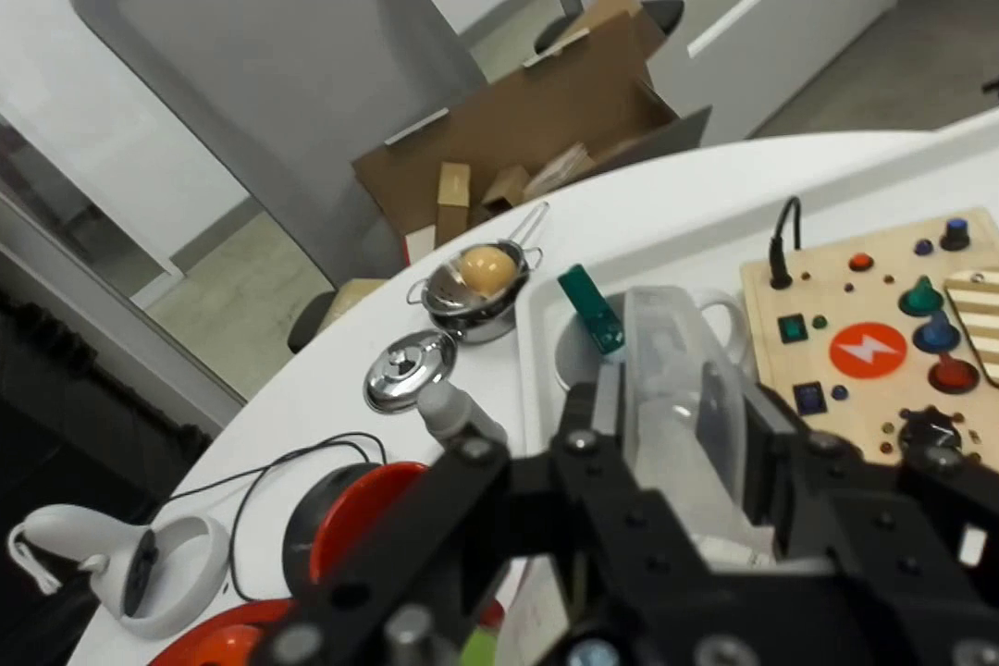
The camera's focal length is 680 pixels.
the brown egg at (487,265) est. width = 4.7 centimetres
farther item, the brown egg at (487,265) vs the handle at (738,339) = the brown egg
